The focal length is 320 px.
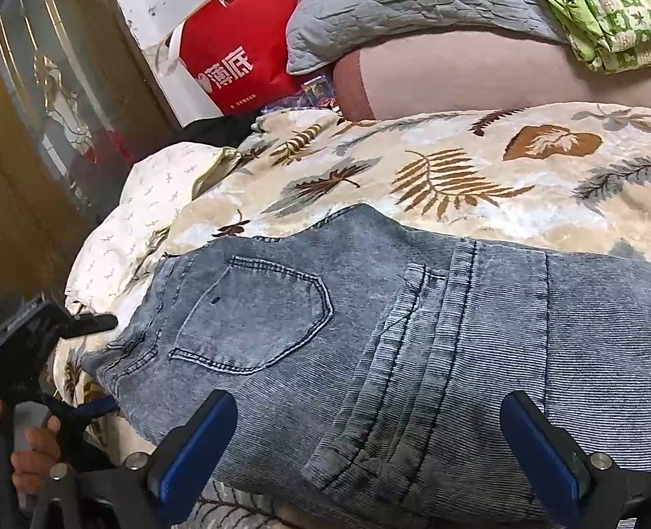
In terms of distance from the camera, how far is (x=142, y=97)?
105.4 centimetres

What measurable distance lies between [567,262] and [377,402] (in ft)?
0.47

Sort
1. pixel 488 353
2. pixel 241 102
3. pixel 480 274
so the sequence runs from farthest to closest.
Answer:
1. pixel 241 102
2. pixel 480 274
3. pixel 488 353

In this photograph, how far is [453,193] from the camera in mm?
302

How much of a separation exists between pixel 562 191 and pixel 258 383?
0.30m

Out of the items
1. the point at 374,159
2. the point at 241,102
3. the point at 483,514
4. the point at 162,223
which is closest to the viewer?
the point at 483,514

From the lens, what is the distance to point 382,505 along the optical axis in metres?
0.11

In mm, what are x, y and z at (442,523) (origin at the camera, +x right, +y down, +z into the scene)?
(45, 104, 93)

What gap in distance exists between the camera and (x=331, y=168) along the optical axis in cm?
47.0

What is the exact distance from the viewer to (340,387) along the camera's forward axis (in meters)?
0.18

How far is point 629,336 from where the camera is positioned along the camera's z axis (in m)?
0.11

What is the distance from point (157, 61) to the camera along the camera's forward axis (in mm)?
558

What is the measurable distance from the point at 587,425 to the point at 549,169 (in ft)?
0.90

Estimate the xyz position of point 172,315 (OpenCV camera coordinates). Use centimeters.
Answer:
(-13.8, 4.2, 26.4)

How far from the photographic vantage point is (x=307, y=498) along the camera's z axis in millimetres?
121

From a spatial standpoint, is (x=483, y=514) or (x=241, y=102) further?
(x=241, y=102)

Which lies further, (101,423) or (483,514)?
(101,423)

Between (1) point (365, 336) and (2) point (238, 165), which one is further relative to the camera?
(2) point (238, 165)

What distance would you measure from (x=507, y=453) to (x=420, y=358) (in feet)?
0.24

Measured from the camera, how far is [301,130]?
66.4cm

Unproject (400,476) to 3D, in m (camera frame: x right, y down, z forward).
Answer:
(0.030, 0.091, 0.115)

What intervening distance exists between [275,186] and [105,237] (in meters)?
0.36

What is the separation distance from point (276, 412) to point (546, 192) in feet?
0.94
